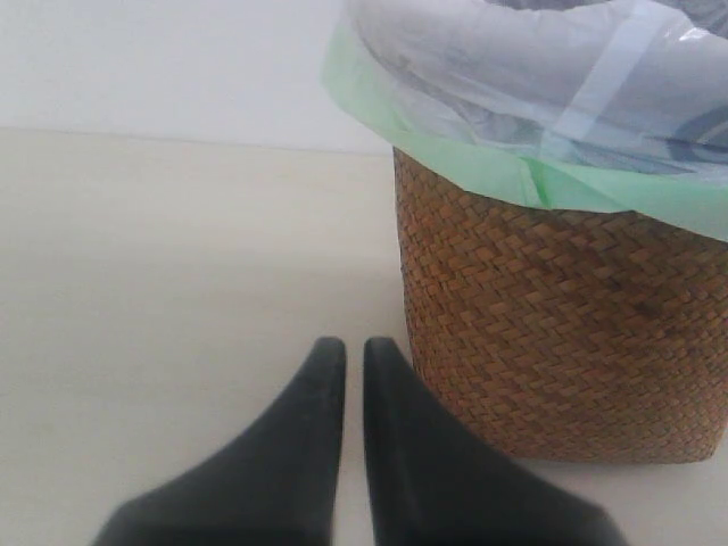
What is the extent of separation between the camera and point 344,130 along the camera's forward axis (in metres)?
0.64

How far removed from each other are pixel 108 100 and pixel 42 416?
427 mm

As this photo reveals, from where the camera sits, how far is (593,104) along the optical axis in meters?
0.17

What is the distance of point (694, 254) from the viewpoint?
21.0 cm

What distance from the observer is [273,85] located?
0.62 m

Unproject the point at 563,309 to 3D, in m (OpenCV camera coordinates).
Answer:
(0.085, 0.026, 0.236)

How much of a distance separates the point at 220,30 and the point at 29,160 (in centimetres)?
25.3

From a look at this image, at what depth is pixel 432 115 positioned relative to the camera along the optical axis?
0.21m

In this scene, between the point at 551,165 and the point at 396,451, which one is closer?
the point at 396,451

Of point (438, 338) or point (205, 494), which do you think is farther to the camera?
point (438, 338)

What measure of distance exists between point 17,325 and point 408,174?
30.4 cm

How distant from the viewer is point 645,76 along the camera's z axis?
0.542 ft

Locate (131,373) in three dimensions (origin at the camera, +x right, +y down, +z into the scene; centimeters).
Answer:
(-14.9, 8.1, 36.4)

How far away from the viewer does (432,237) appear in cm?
26.5

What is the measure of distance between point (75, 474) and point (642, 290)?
0.29 meters

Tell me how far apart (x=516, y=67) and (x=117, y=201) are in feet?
1.54

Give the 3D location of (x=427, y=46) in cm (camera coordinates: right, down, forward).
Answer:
(2.3, -7.2, 20.1)

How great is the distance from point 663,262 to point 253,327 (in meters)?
0.28

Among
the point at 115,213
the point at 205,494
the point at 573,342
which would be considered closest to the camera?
the point at 205,494

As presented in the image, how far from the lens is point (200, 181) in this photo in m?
0.59

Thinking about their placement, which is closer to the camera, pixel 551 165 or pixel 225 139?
pixel 551 165

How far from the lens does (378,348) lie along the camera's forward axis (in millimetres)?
109

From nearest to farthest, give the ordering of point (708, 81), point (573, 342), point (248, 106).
point (708, 81)
point (573, 342)
point (248, 106)
